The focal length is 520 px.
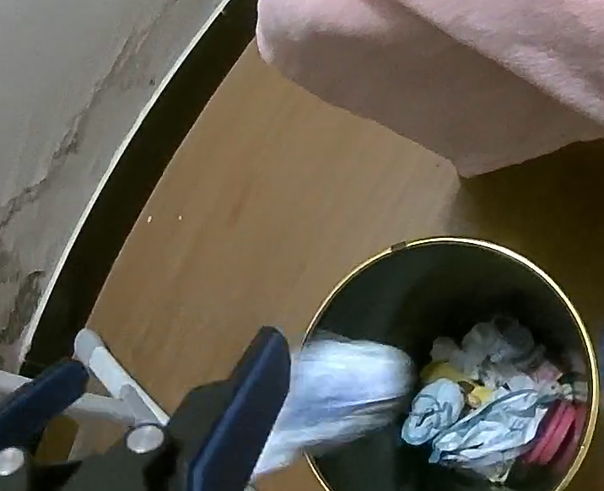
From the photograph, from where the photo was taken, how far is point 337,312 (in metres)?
0.446

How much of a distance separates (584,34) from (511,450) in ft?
1.333

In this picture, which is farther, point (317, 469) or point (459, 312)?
point (459, 312)

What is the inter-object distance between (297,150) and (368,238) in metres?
0.222

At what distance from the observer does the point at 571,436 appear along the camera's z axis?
43.4cm

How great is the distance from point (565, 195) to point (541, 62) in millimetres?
433

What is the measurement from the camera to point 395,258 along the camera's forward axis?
425mm

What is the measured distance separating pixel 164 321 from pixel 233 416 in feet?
2.719

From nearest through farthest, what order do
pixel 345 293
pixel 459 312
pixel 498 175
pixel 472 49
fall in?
pixel 472 49 → pixel 345 293 → pixel 459 312 → pixel 498 175

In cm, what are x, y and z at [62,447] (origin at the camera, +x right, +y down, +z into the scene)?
(-53.0, 41.6, 94.7)

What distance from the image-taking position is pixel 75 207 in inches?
36.42

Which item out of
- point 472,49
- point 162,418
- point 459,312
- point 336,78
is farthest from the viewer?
point 162,418

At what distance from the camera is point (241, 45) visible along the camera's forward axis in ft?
3.445

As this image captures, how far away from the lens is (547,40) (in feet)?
0.720

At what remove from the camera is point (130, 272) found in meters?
0.974

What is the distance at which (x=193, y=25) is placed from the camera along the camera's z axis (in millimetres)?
961

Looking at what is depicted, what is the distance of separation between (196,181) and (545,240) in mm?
634

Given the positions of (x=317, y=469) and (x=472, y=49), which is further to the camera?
(x=317, y=469)

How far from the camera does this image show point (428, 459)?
52.2 cm

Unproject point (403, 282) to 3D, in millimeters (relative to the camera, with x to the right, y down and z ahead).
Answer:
(92, 34, 467)

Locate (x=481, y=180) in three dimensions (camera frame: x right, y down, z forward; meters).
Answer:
(0.243, -0.089, 0.672)

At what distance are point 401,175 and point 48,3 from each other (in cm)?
66.1

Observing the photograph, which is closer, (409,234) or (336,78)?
(336,78)
